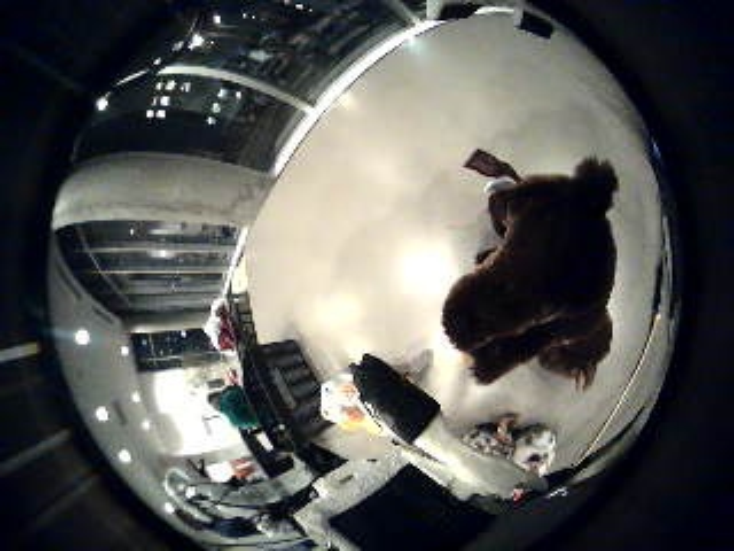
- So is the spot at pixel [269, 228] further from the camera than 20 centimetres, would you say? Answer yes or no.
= yes
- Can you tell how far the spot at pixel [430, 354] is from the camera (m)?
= 0.221
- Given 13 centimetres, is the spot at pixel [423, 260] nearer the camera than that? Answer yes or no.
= no
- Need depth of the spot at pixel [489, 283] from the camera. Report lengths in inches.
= 3.1
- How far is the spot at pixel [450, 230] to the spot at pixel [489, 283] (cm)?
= 14.9
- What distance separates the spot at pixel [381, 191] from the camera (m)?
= 0.274
